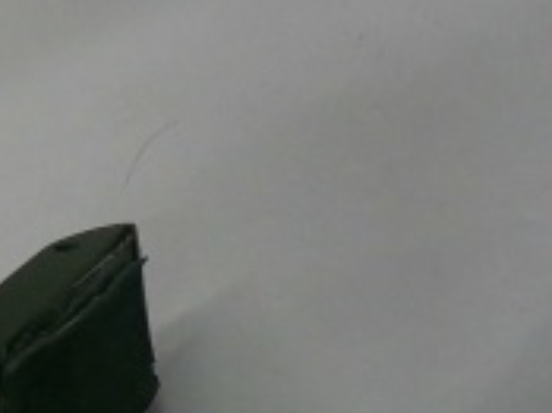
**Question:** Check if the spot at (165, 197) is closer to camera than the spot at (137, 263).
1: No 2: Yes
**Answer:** 1

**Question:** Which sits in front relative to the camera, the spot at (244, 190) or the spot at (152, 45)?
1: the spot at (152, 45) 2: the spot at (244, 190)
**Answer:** 2

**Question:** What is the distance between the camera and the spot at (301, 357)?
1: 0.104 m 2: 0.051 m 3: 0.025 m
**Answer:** 1

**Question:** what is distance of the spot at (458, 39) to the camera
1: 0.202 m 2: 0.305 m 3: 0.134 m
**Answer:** 3

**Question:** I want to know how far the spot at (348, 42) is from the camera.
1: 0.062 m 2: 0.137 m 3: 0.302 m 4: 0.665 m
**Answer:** 2

